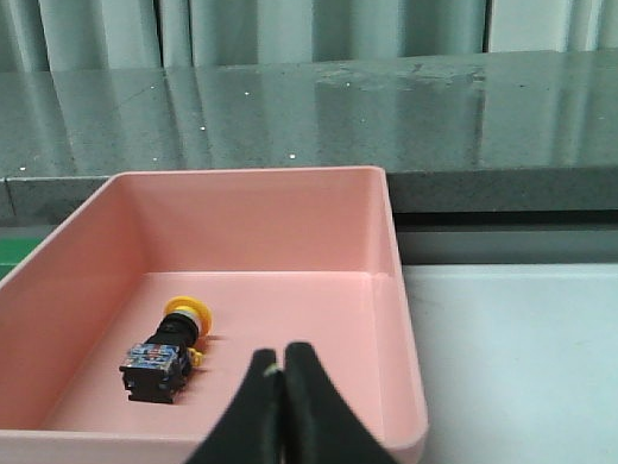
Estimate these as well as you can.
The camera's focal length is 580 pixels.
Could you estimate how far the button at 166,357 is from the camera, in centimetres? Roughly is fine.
Approximately 38 centimetres
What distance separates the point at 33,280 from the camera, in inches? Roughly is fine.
Approximately 15 inches
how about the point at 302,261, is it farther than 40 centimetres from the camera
Yes
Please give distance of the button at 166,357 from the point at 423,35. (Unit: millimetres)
Approximately 873 millimetres
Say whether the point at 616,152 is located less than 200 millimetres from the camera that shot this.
No
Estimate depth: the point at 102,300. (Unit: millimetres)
Approximately 461 millimetres
